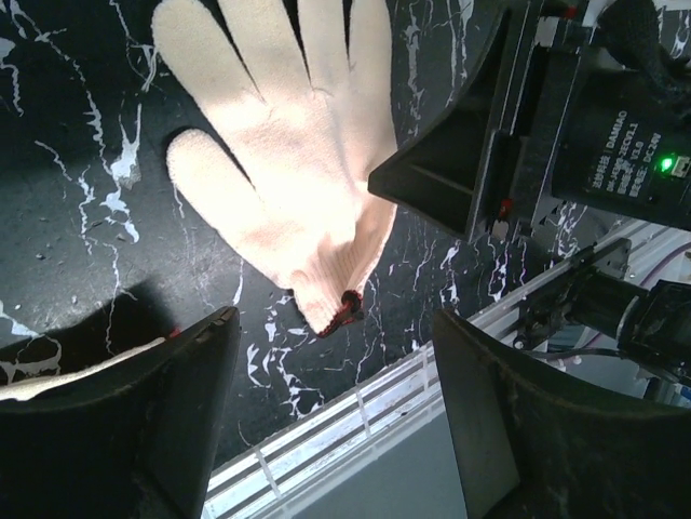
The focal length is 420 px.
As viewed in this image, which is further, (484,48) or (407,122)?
(407,122)

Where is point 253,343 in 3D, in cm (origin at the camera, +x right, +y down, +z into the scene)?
(-5.4, 5.1, 27.1)

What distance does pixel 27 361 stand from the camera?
7.95 inches

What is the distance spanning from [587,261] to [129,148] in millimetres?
479

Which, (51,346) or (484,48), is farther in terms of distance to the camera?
(51,346)

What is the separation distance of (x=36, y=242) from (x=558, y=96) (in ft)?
0.739

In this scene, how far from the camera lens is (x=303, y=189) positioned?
239 mm

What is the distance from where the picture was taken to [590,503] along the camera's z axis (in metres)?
0.060

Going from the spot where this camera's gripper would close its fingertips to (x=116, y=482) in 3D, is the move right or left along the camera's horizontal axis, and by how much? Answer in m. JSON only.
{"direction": "left", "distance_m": 0.035}

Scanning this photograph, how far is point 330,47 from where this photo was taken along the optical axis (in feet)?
0.742

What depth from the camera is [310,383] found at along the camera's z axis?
0.312m

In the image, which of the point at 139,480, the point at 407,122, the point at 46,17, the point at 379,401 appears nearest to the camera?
the point at 139,480

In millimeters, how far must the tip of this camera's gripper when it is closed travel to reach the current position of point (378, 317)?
182

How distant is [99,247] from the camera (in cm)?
20.2

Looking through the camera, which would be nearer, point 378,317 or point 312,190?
point 312,190

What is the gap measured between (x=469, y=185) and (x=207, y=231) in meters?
0.137

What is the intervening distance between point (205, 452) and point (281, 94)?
0.561ft

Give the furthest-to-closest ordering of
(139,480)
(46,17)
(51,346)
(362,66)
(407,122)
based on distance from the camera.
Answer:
(407,122)
(362,66)
(51,346)
(46,17)
(139,480)

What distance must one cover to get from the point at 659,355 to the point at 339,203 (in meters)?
0.348

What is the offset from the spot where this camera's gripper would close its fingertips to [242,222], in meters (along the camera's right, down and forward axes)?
(-0.051, -0.041, 0.082)

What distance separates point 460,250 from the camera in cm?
35.2

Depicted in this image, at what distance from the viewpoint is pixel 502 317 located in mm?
429

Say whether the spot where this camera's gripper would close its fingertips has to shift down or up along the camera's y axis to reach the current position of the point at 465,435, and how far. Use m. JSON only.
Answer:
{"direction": "down", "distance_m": 0.026}

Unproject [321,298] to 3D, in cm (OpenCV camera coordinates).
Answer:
(-1.0, 2.3, 27.8)

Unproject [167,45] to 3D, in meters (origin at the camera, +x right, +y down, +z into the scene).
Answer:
(-0.075, -0.097, 0.187)

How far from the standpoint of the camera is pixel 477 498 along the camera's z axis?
0.099 metres

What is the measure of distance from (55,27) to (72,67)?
0.047 feet
